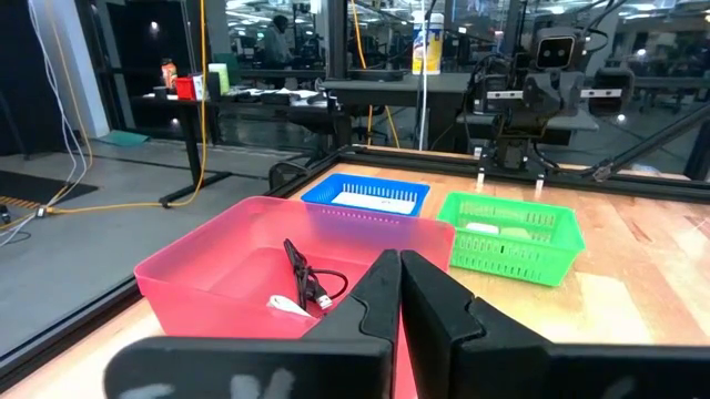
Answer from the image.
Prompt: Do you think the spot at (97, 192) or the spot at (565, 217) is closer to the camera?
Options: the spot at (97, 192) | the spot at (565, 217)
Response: the spot at (565, 217)

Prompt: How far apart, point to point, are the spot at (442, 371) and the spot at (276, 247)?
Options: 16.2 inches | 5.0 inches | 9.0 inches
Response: 16.2 inches

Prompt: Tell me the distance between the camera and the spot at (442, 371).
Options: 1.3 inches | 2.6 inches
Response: 2.6 inches

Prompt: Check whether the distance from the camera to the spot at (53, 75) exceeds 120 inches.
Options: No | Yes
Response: Yes

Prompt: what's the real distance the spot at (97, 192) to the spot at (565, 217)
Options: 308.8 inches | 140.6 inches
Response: 140.6 inches

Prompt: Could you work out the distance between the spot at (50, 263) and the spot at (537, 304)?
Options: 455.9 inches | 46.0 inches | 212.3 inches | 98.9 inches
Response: 98.9 inches

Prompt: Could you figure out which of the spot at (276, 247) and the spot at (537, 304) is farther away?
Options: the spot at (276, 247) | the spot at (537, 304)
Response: the spot at (276, 247)

